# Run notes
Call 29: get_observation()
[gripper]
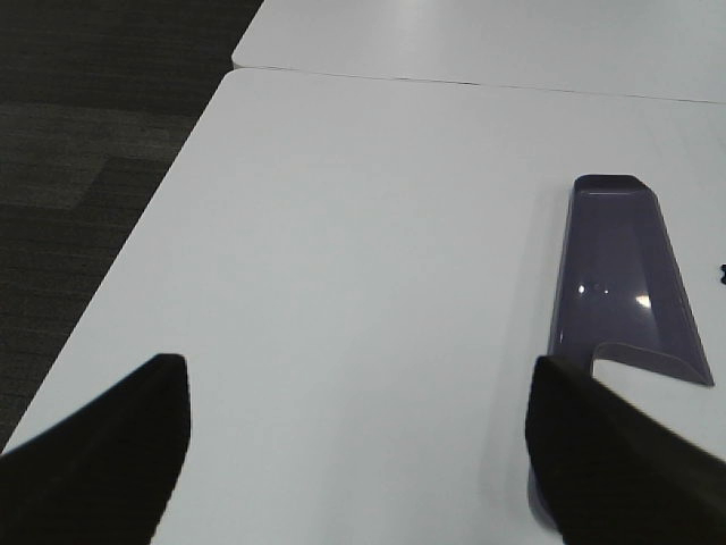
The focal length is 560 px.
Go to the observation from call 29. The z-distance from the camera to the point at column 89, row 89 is 193.0cm.
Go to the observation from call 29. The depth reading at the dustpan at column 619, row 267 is 45.6cm.
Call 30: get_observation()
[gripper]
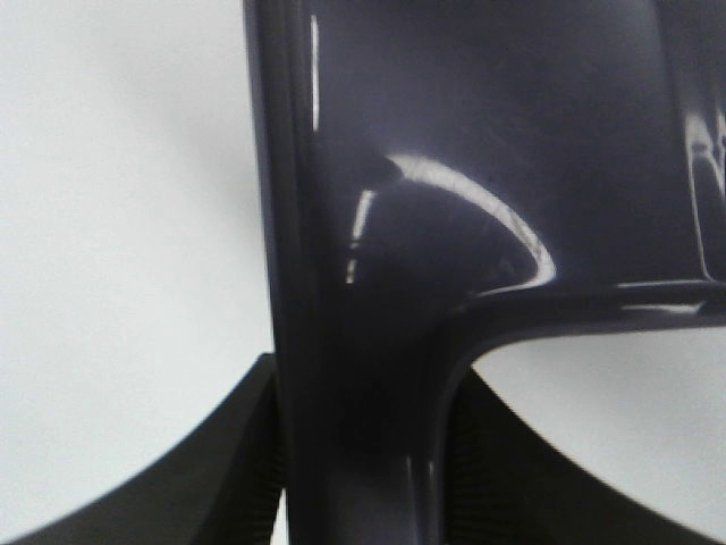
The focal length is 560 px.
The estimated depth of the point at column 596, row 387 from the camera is 16.1cm.
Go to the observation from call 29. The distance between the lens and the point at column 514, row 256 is 47.8cm.
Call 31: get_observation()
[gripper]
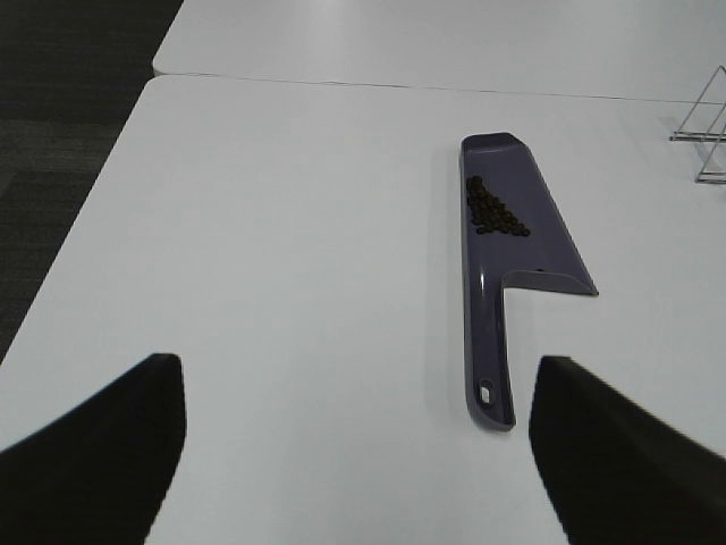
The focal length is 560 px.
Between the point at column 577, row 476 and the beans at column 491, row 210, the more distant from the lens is the beans at column 491, row 210.
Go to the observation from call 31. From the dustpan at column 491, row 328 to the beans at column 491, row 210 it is 13.1cm.
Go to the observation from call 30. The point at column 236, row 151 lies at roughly 17.5cm from the camera.
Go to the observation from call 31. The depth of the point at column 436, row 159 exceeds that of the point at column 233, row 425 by 19.0cm.
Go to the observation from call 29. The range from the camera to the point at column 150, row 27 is 219.4cm.
